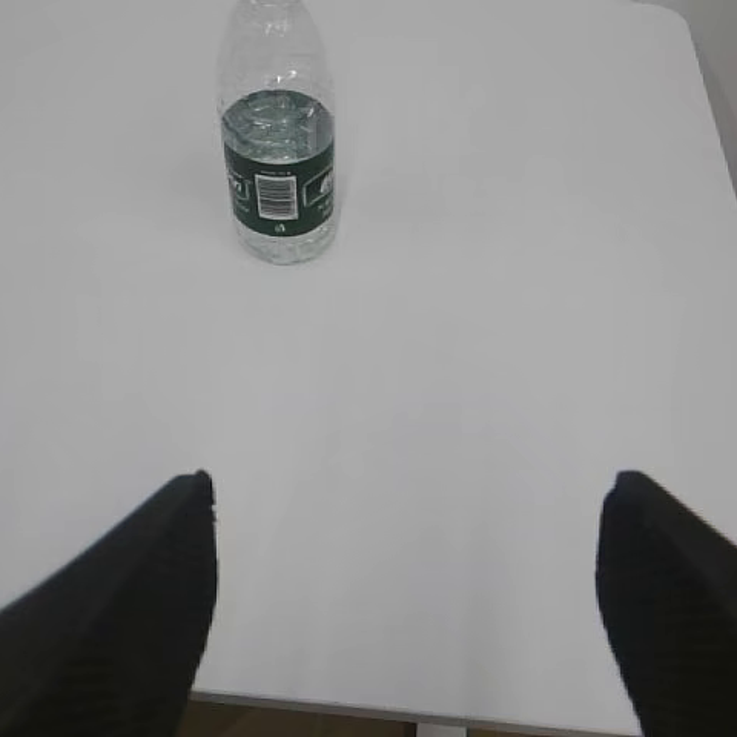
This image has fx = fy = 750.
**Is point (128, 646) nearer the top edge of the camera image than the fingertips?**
no

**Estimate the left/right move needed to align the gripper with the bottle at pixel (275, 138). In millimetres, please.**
left 59 millimetres

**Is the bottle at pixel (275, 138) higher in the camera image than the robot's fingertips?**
yes

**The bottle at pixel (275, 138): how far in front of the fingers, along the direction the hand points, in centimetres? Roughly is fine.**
29 centimetres

